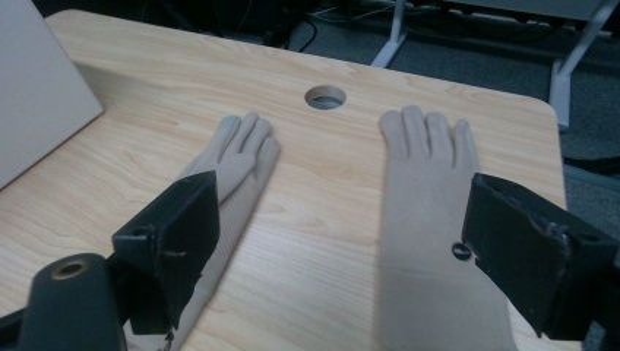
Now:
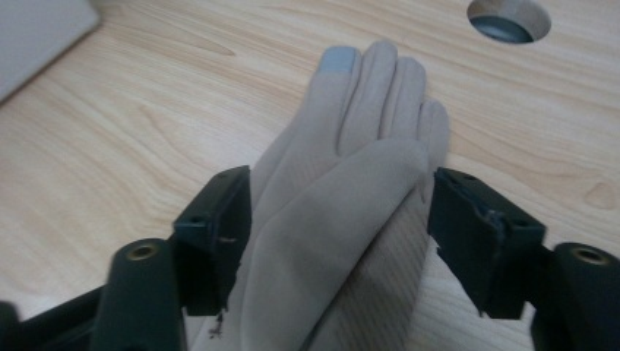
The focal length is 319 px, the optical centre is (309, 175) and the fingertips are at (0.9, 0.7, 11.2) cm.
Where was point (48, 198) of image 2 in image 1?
[73, 196]
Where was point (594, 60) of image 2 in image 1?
[361, 115]
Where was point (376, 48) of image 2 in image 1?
[247, 115]
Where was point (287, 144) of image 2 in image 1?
[197, 161]
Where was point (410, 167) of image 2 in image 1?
[247, 164]
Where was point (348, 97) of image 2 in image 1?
[229, 138]
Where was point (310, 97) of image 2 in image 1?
[212, 140]
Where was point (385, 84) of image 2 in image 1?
[246, 131]
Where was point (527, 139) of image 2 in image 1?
[319, 153]
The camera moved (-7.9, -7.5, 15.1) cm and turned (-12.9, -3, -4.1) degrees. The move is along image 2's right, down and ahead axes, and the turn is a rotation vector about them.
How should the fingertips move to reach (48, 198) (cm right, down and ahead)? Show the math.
Same point in image 1: (73, 196)
Lens distortion: small
With the camera's turn undone = (73, 196) rotated by (12.9, 3, 4.1) degrees = (96, 108)
Parallax in y = 108 − 198 = -90 px
Pixels from centre = 108 − 175 = -67 px
Depth = (focal length × move down − pixels from centre × move ahead) ÷ parallax = (319 × (-7.5) − (-67) × 15.1) ÷ (-90) = (-2392.5 − (-1011.7)) ÷ (-90) = -1380.8 ÷ (-90) = 15.3 cm
Right of the camera = (x − centre x) × depth ÷ focal length = (48 − 309) × 15.3 ÷ 319 = -12.5 cm
Down from the camera = (y − centre y) × depth ÷ focal length = (198 − 175) × 15.3 ÷ 319 = 1.1 cm
From the fingertips = (right, down, depth) − fingertips = (-12.5, 1.1, 15.3) − (0.9, 0.7, 11.2) = (-13.4, 0.4, 4.1) cm
Is that point where the fingertips would close? no
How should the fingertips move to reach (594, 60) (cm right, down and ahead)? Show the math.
Same point in image 1: (361, 115)
Lens distortion: small
With the camera's turn undone = (361, 115) rotated by (12.9, 3, 4.1) degrees = (390, 40)
Parallax in x = 390 − 594 = -204 px
Pixels from centre = 390 − 309 = 81 px
Depth = (focal length × move right − pixels from centre × move ahead) ÷ parallax = (319 × (-7.9) − 81 × 15.1) ÷ (-204) = (-2520.1 − 1223.1) ÷ (-204) = -3743.2 ÷ (-204) = 18.3 cm
Right of the camera ≈ 16.5 cm
Down from the camera ≈ -6.6 cm
From the fingertips = (right, down, depth) − fingertips = (16.5, -6.6, 18.3) − (0.9, 0.7, 11.2) = (15.6, -7.3, 7.1) cm
Is that point where the fingertips would close? no
